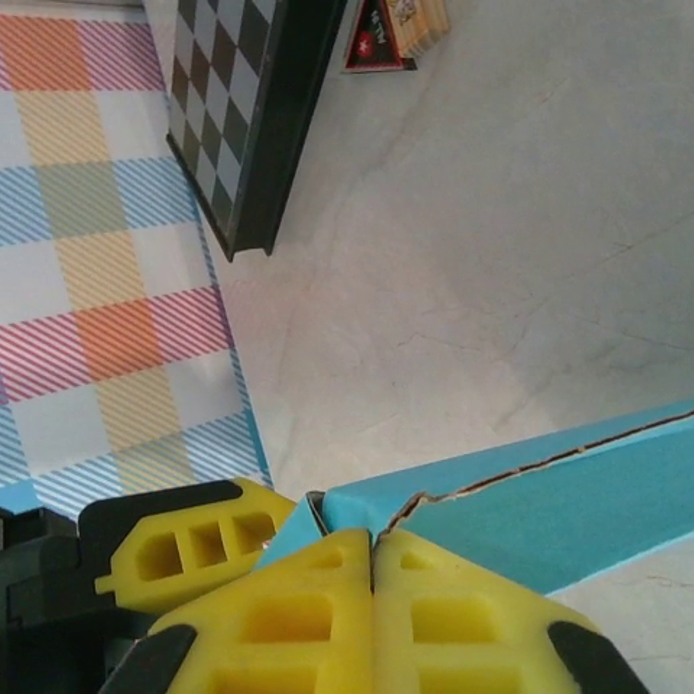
The black-and-grey checkerboard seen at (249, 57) is the target. How far do I shift sideways and vertically to align in centimetres? Use a full sentence.
Answer:
To face the black-and-grey checkerboard head-on, the hand should translate 8.4 cm left and 8.2 cm up.
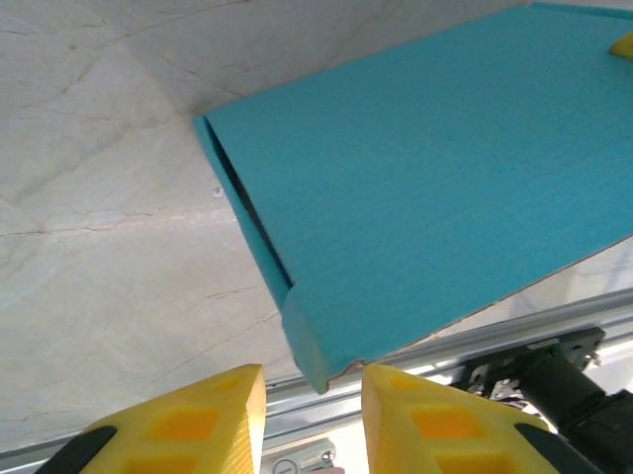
The turquoise-blue card paper box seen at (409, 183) is the target. How far do I shift sideways and vertically to align in centimetres? Use a full sentence.
Answer:
To face the turquoise-blue card paper box head-on, the hand should translate 2.9 cm right and 3.6 cm up.
